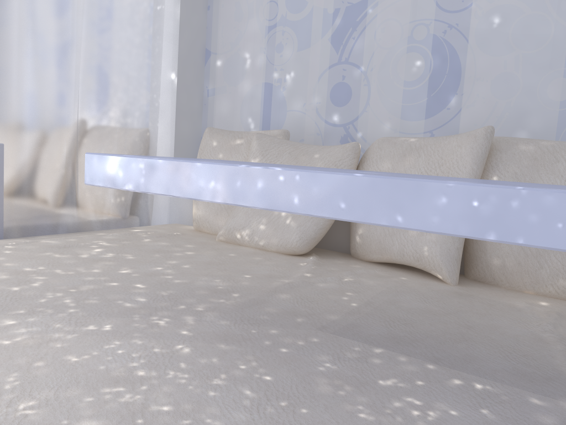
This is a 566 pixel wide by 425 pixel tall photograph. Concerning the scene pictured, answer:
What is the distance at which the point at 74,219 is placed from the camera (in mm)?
2180

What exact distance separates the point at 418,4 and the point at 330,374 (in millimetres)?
1700

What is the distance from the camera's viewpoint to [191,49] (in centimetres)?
259

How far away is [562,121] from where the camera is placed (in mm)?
1754

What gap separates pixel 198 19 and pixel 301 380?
227 centimetres

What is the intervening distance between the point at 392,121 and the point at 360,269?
762 mm

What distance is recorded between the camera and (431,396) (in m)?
0.79

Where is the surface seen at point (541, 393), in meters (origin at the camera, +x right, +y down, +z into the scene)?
(0.44, 0.31, 0.83)

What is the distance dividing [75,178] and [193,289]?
1.16 metres

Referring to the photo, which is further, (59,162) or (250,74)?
(250,74)

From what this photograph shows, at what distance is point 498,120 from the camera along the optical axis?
1.87 meters

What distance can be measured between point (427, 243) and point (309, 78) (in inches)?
42.7

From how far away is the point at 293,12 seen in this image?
235 cm

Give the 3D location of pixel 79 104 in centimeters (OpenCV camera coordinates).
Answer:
(-90, -48, 218)

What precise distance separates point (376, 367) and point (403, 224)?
14.5 inches

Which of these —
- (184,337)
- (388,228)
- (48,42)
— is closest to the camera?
(184,337)

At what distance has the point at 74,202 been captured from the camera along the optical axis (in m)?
2.17

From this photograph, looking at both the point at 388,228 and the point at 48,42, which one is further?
the point at 48,42

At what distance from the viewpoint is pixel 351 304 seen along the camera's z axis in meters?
1.26

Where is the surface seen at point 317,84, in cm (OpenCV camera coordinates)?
(16, -60, 230)

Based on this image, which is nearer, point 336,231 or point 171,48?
point 336,231

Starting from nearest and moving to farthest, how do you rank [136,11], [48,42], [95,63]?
[48,42] → [95,63] → [136,11]

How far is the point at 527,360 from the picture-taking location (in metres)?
0.97
